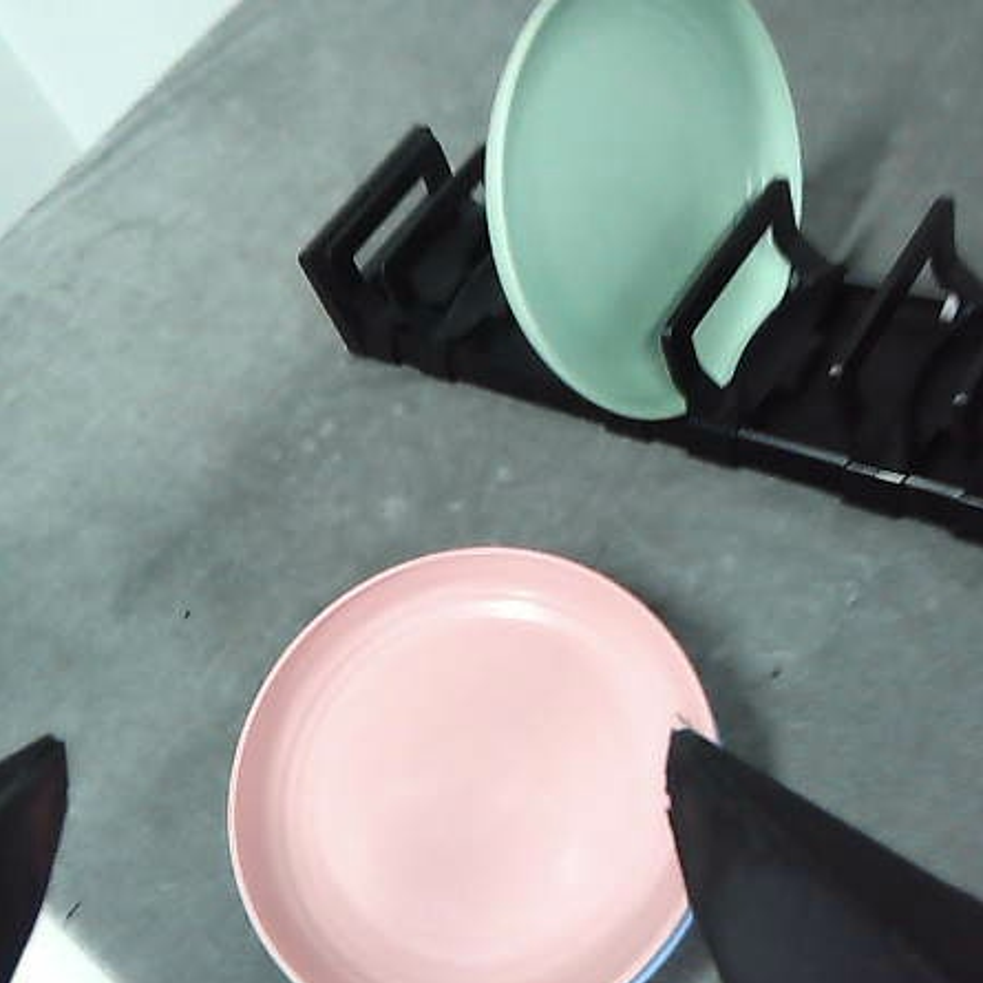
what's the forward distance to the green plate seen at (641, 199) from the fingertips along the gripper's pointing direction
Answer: 38.0 cm
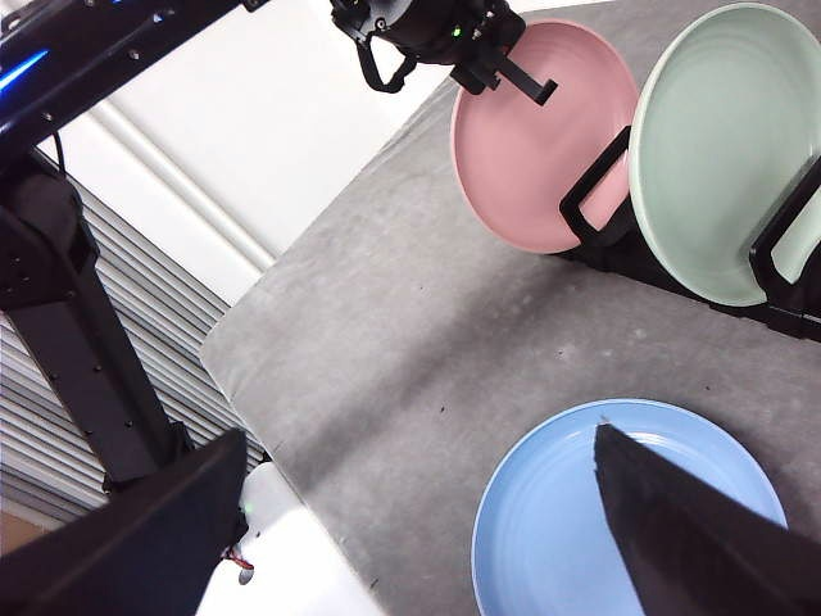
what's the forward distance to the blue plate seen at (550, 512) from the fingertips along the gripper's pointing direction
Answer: 23.4 cm
